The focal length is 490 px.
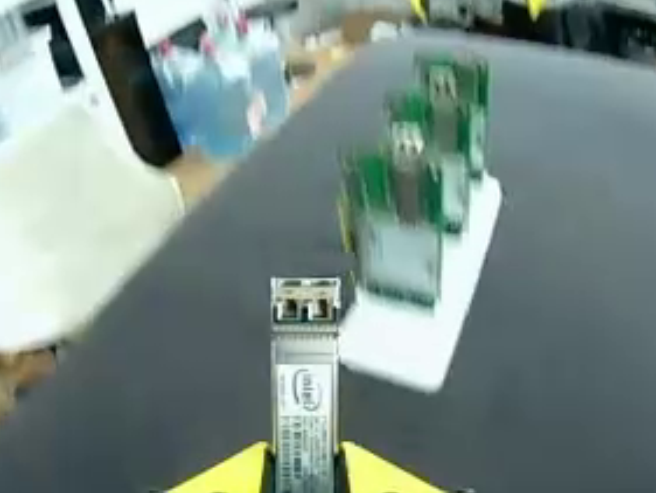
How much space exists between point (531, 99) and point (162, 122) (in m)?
1.757

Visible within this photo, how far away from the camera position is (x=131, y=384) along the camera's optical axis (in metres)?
0.356

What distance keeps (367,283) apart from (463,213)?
0.095 meters

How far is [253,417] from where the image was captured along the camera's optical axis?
32.5 cm

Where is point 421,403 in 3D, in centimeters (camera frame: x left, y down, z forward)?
(-6.4, 10.5, 31.6)

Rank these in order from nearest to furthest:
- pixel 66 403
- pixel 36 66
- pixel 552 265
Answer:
pixel 66 403
pixel 552 265
pixel 36 66

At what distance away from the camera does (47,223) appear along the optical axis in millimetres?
1113

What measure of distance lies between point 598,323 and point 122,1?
2402 millimetres

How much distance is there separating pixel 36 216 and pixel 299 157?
89.9 cm

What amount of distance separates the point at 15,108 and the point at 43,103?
100 mm

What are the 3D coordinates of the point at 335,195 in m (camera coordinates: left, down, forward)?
(-0.007, -0.052, 0.498)

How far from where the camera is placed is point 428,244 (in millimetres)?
291

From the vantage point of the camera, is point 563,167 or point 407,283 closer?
point 407,283

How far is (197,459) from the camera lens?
302 millimetres

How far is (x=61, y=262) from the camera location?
1.065m

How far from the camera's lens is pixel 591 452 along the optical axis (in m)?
0.264

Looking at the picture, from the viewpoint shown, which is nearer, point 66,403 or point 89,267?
point 66,403

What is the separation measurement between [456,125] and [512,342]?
0.529ft

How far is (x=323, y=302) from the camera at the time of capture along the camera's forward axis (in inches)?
4.29

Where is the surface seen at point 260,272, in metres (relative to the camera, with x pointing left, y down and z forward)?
(0.060, 0.023, 0.432)

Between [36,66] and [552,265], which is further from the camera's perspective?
[36,66]

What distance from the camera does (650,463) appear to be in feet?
0.811

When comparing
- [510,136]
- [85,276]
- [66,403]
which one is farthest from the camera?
[85,276]
